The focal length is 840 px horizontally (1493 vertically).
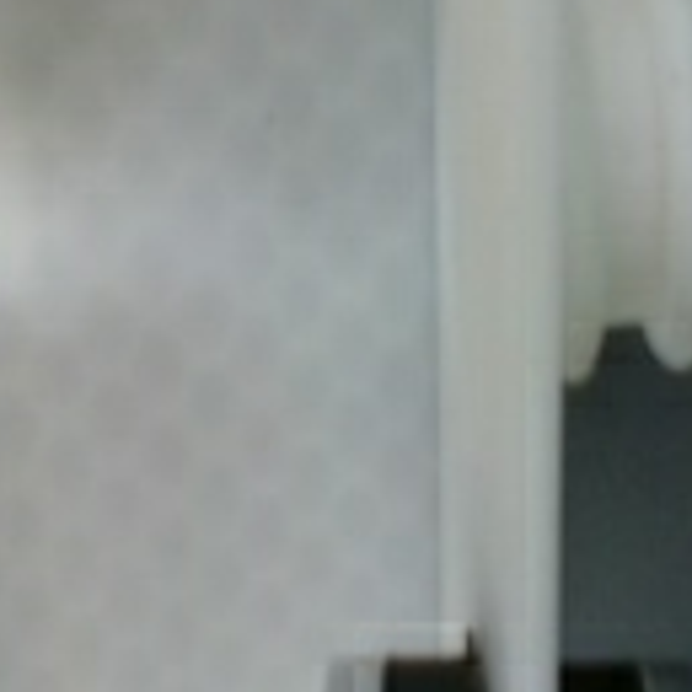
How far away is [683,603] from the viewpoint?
4.65 inches

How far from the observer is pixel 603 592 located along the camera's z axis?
0.385 feet

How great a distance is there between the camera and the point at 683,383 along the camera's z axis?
0.365 ft

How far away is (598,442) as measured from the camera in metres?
0.113
